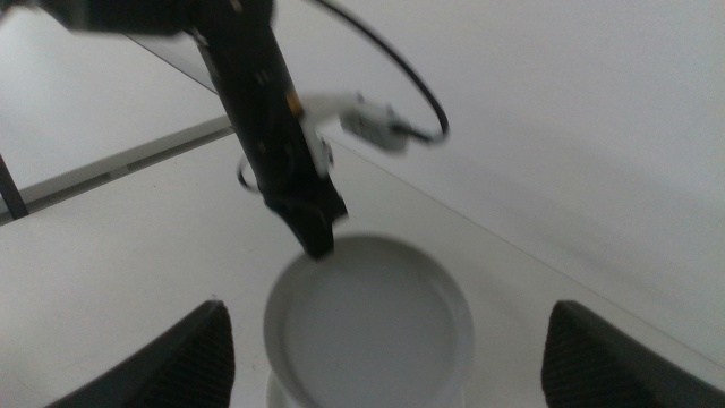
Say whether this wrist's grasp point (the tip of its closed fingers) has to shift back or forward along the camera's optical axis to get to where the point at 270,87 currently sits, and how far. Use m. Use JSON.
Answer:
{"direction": "forward", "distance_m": 0.239}

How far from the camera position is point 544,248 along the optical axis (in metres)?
0.647

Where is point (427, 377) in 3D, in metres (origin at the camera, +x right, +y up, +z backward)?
(0.056, -0.151, -0.444)

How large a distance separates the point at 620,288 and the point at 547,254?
0.090m

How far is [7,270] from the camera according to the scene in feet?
1.910

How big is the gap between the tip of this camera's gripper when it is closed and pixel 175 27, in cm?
27.6

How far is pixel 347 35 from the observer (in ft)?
2.397

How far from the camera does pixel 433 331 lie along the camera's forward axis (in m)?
0.462

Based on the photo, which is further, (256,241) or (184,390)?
(256,241)

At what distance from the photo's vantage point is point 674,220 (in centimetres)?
50.9

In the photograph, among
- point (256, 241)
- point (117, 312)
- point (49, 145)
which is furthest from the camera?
point (49, 145)

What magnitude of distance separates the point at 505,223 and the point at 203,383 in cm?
61.5

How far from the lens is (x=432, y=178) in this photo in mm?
736

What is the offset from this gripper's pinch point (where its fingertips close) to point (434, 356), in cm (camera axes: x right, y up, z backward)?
(5.7, -10.3, -33.4)

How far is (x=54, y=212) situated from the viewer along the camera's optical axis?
2.156ft

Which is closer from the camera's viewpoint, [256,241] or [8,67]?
[256,241]

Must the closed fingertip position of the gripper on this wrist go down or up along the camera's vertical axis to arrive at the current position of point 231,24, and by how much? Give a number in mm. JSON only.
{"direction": "up", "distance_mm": 145}

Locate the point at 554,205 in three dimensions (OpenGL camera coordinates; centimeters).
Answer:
(22.5, -0.3, -60.4)

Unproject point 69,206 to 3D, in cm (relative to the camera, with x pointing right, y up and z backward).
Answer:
(-38.0, -0.5, -66.8)

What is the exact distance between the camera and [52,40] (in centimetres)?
100.6

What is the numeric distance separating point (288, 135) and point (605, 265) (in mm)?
415

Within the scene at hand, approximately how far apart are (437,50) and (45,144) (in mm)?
583

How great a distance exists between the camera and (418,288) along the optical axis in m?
0.475

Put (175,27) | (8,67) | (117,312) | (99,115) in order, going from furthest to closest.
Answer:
1. (8,67)
2. (99,115)
3. (117,312)
4. (175,27)

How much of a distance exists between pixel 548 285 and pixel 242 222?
1.277ft

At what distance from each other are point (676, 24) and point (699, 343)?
1.109 ft

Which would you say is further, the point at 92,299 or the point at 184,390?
the point at 92,299
